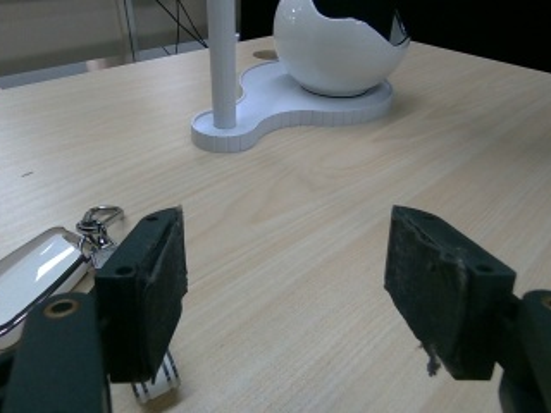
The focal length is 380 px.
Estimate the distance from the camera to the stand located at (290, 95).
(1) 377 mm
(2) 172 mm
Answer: (1) 377 mm
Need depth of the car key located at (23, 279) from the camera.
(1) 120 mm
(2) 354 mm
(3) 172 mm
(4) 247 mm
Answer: (3) 172 mm
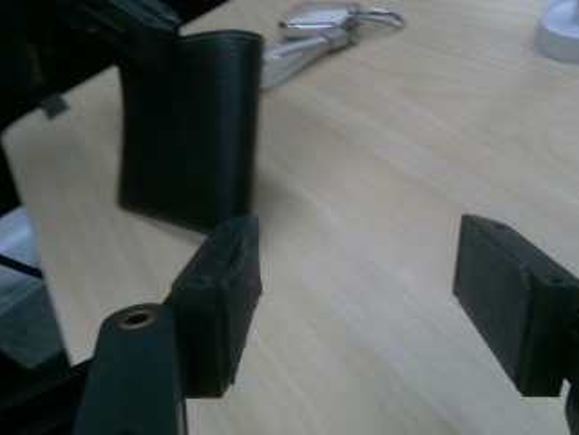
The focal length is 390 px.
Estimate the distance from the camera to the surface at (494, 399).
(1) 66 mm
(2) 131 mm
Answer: (2) 131 mm
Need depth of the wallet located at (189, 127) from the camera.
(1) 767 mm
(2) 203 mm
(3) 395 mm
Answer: (2) 203 mm
